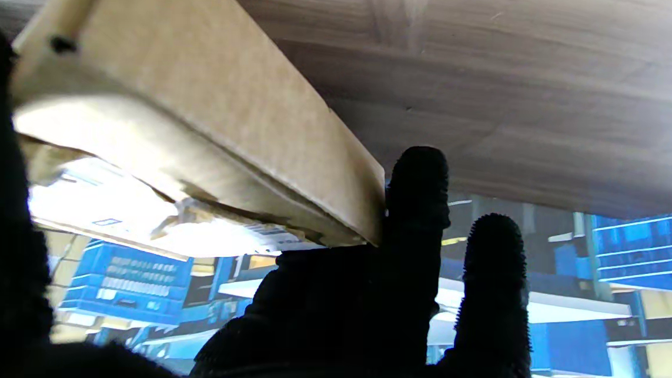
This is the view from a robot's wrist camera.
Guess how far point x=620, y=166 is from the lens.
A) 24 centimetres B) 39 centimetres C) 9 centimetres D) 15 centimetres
B)
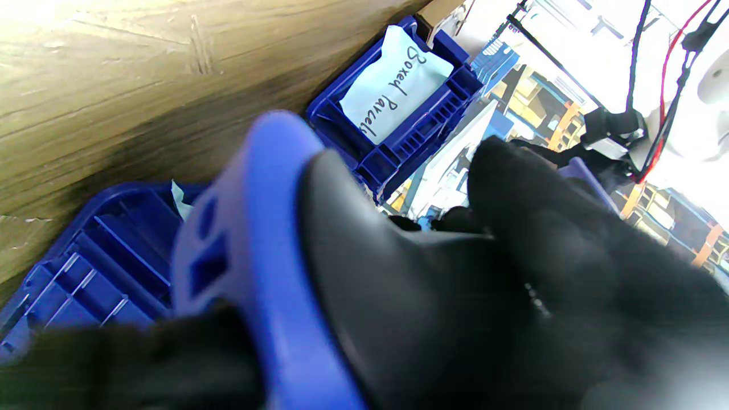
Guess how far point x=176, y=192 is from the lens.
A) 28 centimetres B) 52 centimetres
A)
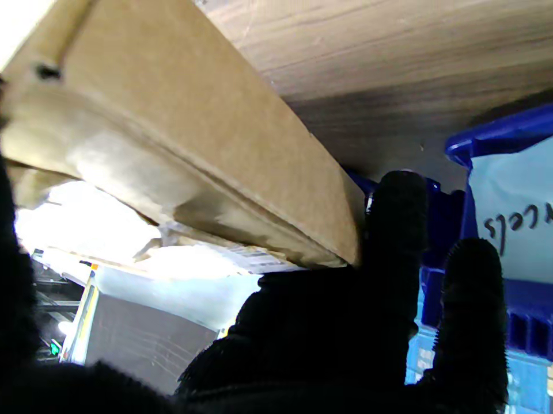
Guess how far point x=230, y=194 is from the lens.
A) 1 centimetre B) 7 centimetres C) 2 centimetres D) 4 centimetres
B)
